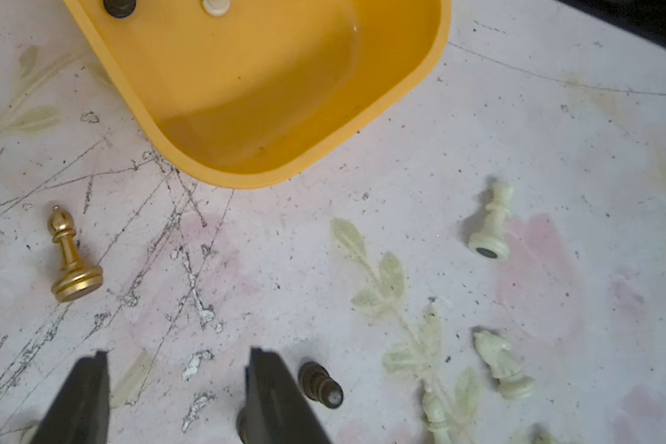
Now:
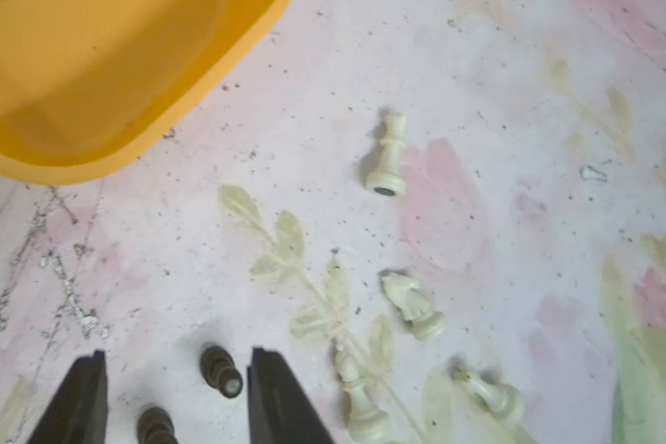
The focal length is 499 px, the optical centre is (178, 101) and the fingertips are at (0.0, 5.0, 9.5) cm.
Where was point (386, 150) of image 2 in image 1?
[491, 215]
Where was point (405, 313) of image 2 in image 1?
[494, 371]
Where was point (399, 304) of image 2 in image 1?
[489, 361]
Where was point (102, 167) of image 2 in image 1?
[249, 180]
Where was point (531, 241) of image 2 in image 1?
[625, 330]
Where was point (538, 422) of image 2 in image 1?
out of view
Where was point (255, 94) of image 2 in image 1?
[373, 142]
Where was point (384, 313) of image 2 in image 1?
[473, 367]
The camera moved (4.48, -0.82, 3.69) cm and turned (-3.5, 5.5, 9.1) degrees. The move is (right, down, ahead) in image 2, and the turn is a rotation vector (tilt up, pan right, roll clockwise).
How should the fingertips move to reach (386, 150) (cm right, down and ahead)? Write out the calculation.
In image 1: (491, 215)
Lens distortion: small
Corrected for the turn = (491, 215) rotated by (3.5, -5.5, -9.1) degrees = (436, 134)
Disparity in x = 436 - 386 = 50 px
Pixels from centre = 436 - 178 = 258 px
Depth = (focal length * move right - pixels from centre * move ahead) / disparity = (499 * 4.48 - 258 * 3.69) / 50 = (2235.52 - 952.02) / 50 = 1283.5 / 50 = 25.7 cm
Right of the camera = (x - centre x) * depth / focal length = (386 - 178) * 25.7 / 499 = 10.7 cm
Down from the camera = (y - centre y) * depth / focal length = (150 - 101) * 25.7 / 499 = 2.5 cm
Offset = (right, down, depth) - fingertips = (10.7, 2.5, 25.7) - (0.0, 5.0, 9.5) = (10.7, -2.5, 16.2) cm
Between the fingers? no
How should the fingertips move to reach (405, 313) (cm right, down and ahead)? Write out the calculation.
In image 1: (494, 371)
Lens distortion: small
Corrected for the turn = (494, 371) rotated by (3.5, -5.5, -9.1) degrees = (456, 275)
Disparity in x = 456 - 405 = 51 px
Pixels from centre = 456 - 178 = 278 px
Depth = (focal length * move right - pixels from centre * move ahead) / disparity = (499 * 4.48 - 278 * 3.69) / 51 = (2235.52 - 1025.82) / 51 = 1209.7 / 51 = 23.7 cm
Right of the camera ≈ 10.8 cm
Down from the camera ≈ 9.4 cm
Offset = (right, down, depth) - fingertips = (10.8, 9.4, 23.7) - (0.0, 5.0, 9.5) = (10.8, 4.4, 14.2) cm
Between the fingers? no
